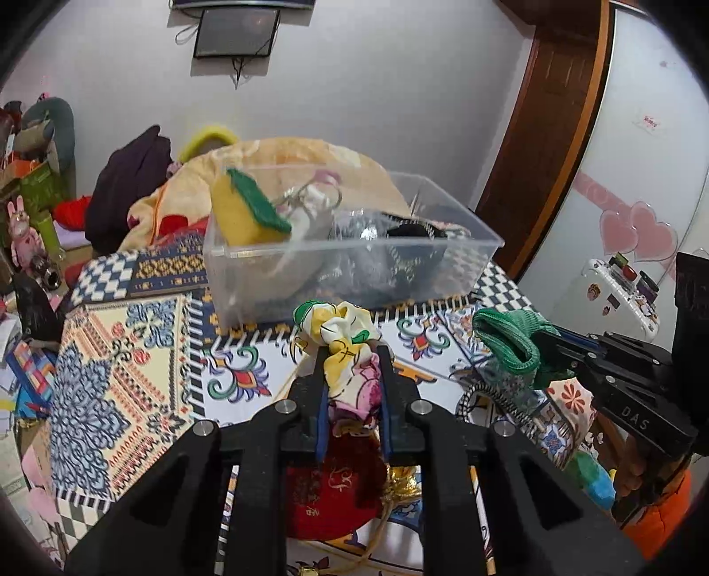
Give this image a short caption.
Two grippers handling cloth items in a bedroom
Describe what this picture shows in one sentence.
A black gripper holds a colourful floral piece of cloth over a patterned table covering, with a clear plastic bin behind it and a second gripper holding a green cloth item at the right.
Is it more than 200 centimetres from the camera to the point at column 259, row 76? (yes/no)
no
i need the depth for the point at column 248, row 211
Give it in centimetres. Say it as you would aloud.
sixteen centimetres
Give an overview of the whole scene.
In a cluttered room, a clear plastic bin of mixed items sits on a surface covered with brightly patterned fabric. One black gripper in the foreground holds a floral cloth item, while another at the right, held by a hand, grips something green and ribbed. A pale wall, a brown door and a white surface decorated with pink hearts are in the background, with assorted belongings piled at the left.
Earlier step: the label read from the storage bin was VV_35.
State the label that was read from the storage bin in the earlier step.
VV_35
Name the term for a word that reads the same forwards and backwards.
Palindrome
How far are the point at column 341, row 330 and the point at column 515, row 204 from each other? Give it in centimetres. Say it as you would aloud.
two hundred twenty-eight centimetres
